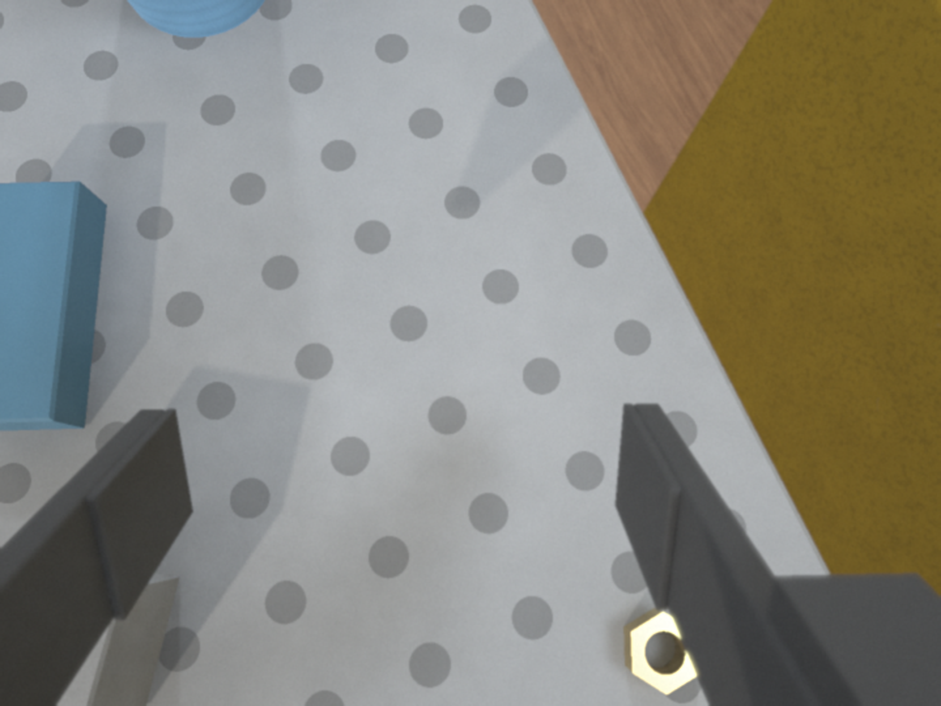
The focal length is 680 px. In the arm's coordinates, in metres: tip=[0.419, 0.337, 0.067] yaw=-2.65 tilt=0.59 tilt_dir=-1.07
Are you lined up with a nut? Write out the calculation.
Nut: pixel (637, 658)
Spot straight below the gripper: (420, 475)
Gap right in the picture: about 0.053 m
Gap up in the picture: about -0.044 m
Picture right, in the arm's axes = (cos(yaw), sin(yaw)) = (cos(-2.65), sin(-2.65)) = (-0.882, -0.472)
Picture up, in the arm's axes = (-sin(yaw), cos(yaw)) = (0.472, -0.882)
Move = gap right * picture right + gap up * picture up = 0.053 * (-0.882, -0.472) + (-0.044) * (0.472, -0.882) = (-0.068, 0.014) m
New position = tip + move = (0.419, 0.337) + (-0.068, 0.014) = (0.351, 0.351) m
Length of the move = sqrt((-0.068)^2 + 0.014^2) = 0.069 m
Lined up (within 0.02 m)? 0.069 >= 0.02, so no
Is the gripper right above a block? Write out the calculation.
Block: pixel (47, 302)
Spot straight below the gripper: (420, 475)
Gap right in the picture: about -0.095 m
Gap up in the picture: about 0.044 m
Picture right, in the arm's axes = (cos(yaw), sin(yaw)) = (cos(-2.65), sin(-2.65)) = (-0.882, -0.472)
Picture up, in the arm's axes = (-sin(yaw), cos(yaw)) = (0.472, -0.882)
Move = gap right * picture right + gap up * picture up = -0.095 * (-0.882, -0.472) + 0.044 * (0.472, -0.882) = (0.105, 0.006) m
New position = tip + move = (0.419, 0.337) + (0.105, 0.006) = (0.524, 0.343) m
Length of the move = sqrt(0.105^2 + 0.006^2) = 0.105 m
Lined up (within 0.02 m)? 0.105 >= 0.02, so no
